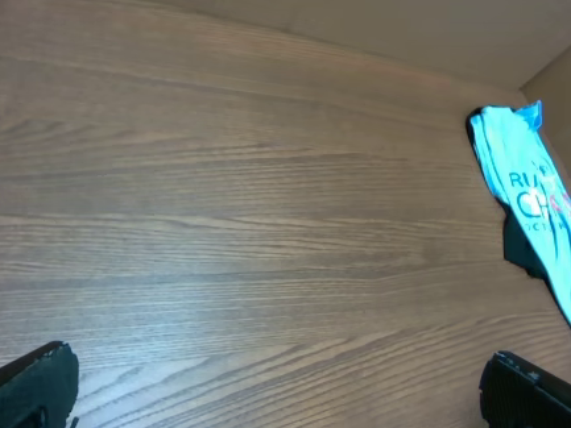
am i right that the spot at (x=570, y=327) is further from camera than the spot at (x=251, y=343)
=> yes
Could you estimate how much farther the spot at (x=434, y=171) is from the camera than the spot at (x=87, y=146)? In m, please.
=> 0.270 metres
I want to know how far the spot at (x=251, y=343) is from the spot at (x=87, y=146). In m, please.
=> 0.292 metres
